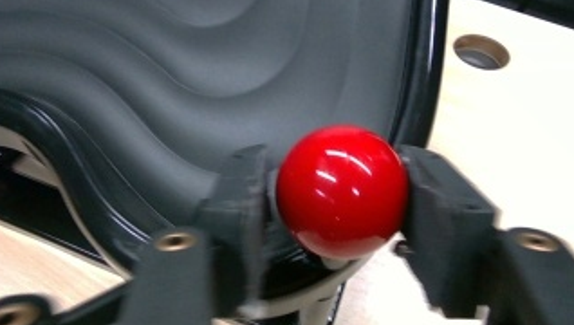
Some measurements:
Query: What is the true 3D distance from the spot at x=289, y=204 to the spot at x=500, y=4? Tell me briefly.
Result: Estimated: 68in.
Query: How far is the spot at x=500, y=4 from me, looking through this camera? Answer in a sentence.
Result: The spot at x=500, y=4 sits about 58in away.
Query: What's the camera's distance to the red ball seen at x=342, y=190? Answer in a sentence.
Result: It's 4in away.
Query: Checking: how far is the spot at x=342, y=222 from my camera right now? Tell me briefly.
Result: Estimated at 4in.
Query: Between the spot at x=398, y=298 and the spot at x=549, y=304, which is at greater depth? Answer in a sentence.
Result: The more distant is the spot at x=398, y=298.
Query: Along the viewing direction, how far away is the spot at x=289, y=204? Answer in a sentence.
Result: I'd estimate 4in.
Query: What distance separates the spot at x=398, y=298 from the spot at x=159, y=284? Tell me briefly.
Result: Roughly 7in in a straight line.
